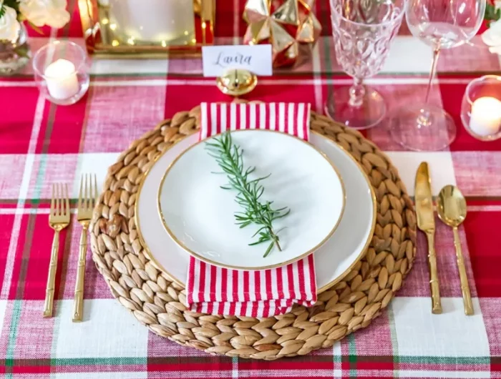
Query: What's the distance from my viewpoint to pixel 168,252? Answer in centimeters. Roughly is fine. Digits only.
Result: 101
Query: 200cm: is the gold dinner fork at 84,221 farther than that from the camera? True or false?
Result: False.
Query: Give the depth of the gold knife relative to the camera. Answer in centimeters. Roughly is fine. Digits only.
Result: 107
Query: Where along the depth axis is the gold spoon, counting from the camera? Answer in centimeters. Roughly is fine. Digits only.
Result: 109
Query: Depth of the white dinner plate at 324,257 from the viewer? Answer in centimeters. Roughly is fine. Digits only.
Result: 100
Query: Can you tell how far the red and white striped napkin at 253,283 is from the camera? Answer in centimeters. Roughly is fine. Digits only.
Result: 98
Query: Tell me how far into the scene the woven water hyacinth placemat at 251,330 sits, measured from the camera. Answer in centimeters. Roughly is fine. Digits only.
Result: 99
